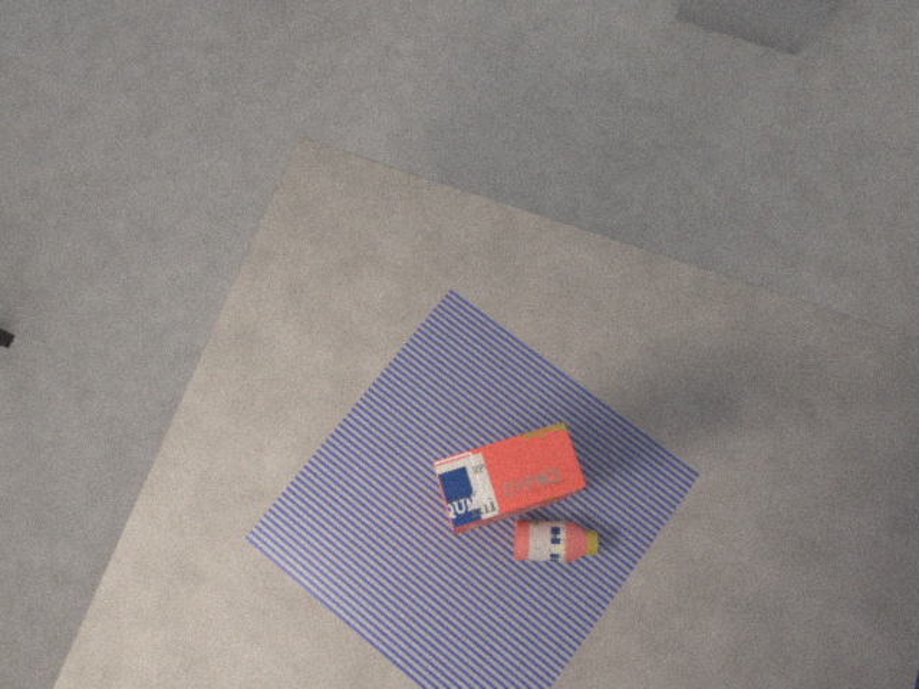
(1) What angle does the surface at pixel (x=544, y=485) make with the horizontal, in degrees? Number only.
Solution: 0
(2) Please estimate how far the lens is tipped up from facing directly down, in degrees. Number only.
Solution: 15
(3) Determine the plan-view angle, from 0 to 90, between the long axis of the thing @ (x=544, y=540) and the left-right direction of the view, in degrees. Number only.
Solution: 2
